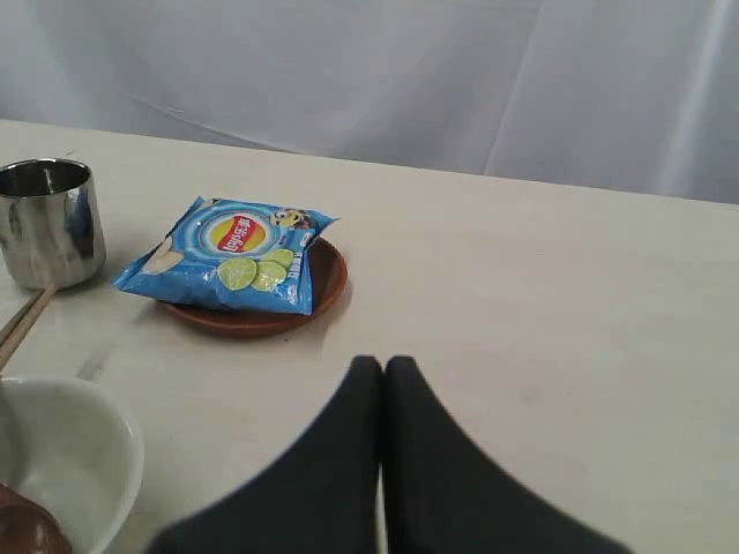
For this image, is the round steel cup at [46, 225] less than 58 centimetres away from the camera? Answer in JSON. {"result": true}
